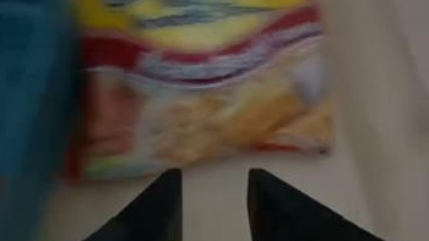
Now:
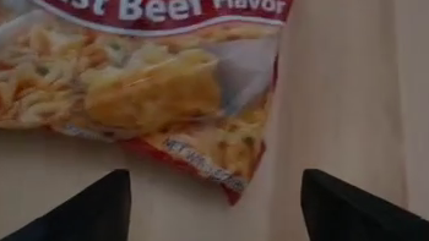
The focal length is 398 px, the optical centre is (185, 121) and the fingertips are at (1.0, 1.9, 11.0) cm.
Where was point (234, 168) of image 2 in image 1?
[321, 137]
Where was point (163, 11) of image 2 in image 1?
[245, 60]
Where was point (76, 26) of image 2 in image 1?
[194, 90]
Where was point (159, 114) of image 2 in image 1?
[266, 123]
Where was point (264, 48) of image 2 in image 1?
[316, 58]
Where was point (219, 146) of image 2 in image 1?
[307, 127]
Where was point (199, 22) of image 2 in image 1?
[270, 58]
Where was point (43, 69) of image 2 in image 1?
[185, 123]
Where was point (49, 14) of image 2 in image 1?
[174, 89]
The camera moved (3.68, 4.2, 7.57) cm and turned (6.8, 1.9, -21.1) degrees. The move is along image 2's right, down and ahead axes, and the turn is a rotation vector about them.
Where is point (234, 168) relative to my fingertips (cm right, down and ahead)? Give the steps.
In image 1: (321, 137)
Lens distortion: small
Without the rotation = (321, 137) rotated by (-6.8, -1.9, 21.1) degrees = (286, 230)
Disparity in y = 230 - 168 = 62 px
Pixels from centre = 230 - 121 = 109 px
Depth = (focal length × move down - pixels from centre × move ahead) / disparity = (398 × 4.2 - 109 × 7.57) / 62 = (1671.6 - 825.13) / 62 = 846.47 / 62 = 13.7 cm
Right of the camera = (x - centre x) × depth / focal length = (234 - 185) × 13.7 / 398 = 1.7 cm
Down from the camera = (y - centre y) × depth / focal length = (168 - 121) × 13.7 / 398 = 1.6 cm
Offset = (right, down, depth) - fingertips = (1.7, 1.6, 13.7) - (1.0, 1.9, 11.0) = (0.7, -0.3, 2.7) cm
If I closed now, would that point be between the fingertips? no
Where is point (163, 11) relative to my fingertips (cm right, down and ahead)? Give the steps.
In image 1: (245, 60)
Lens distortion: small
Without the rotation = (245, 60) rotated by (-6.8, -1.9, 21.1) degrees = (241, 130)
Disparity in y = 130 - 11 = 119 px
Pixels from centre = 130 - 121 = 9 px
Depth = (focal length × move down - pixels from centre × move ahead) / disparity = (398 × 4.2 - 9 × 7.57) / 119 = (1671.6 - 68.13) / 119 = 1603.47 / 119 = 13.5 cm
Right of the camera = (x - centre x) × depth / focal length = (163 - 185) × 13.5 / 398 = -0.7 cm
Down from the camera = (y - centre y) × depth / focal length = (11 - 121) × 13.5 / 398 = -3.7 cm
Offset = (right, down, depth) - fingertips = (-0.7, -3.7, 13.5) - (1.0, 1.9, 11.0) = (-1.7, -5.6, 2.5) cm
If I closed now, would that point be between the fingertips? no
